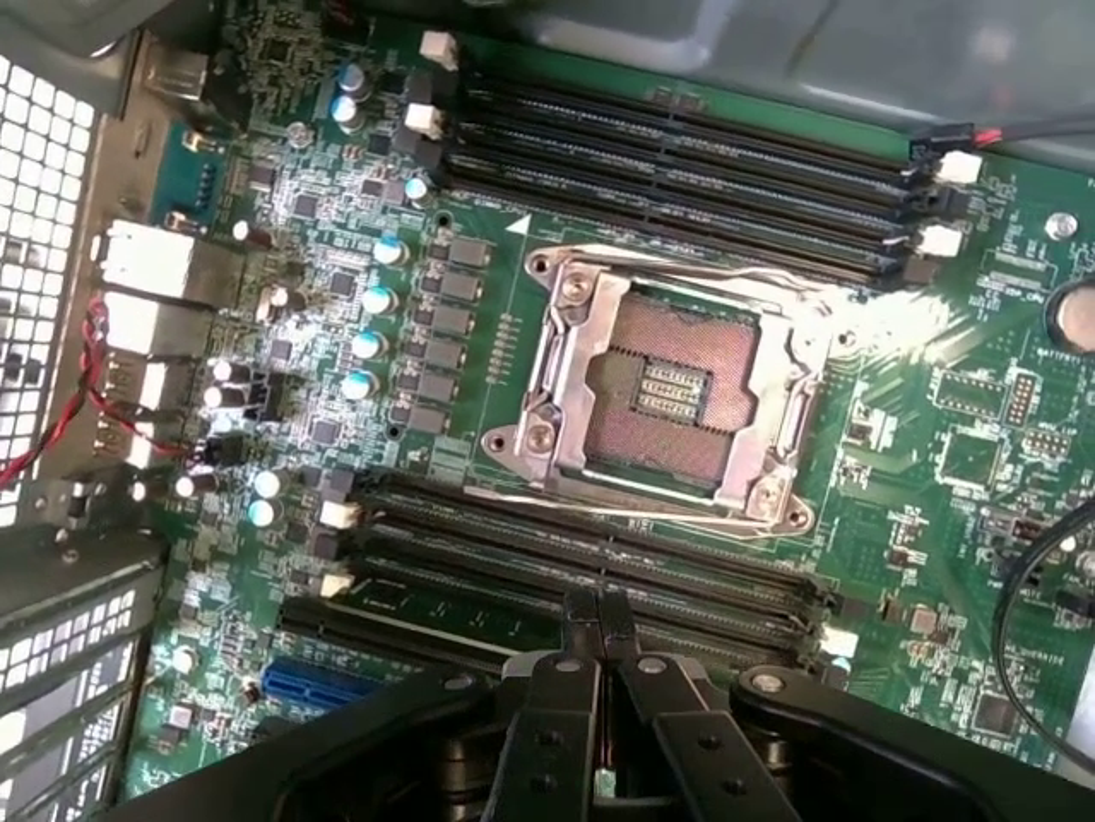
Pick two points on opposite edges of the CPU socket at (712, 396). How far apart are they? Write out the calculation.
Actual size ~ 8.2 cm
Edges: (535, 369), (810, 411)
Size in the image = sqrt((810 - 535)**2 + (411 - 369)**2) = 278 px
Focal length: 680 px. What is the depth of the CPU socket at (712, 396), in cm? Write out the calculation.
Depth = focal length * actual size / size in the image = 680 * 8.2 / 278 = 20.1 cm
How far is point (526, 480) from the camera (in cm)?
20.7
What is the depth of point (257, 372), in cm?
19.9
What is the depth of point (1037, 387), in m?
0.197
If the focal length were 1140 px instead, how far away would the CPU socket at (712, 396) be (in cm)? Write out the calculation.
Depth = focal length * actual size / size in the image = 1140 * 8.2 / 278 = 33.6 cm
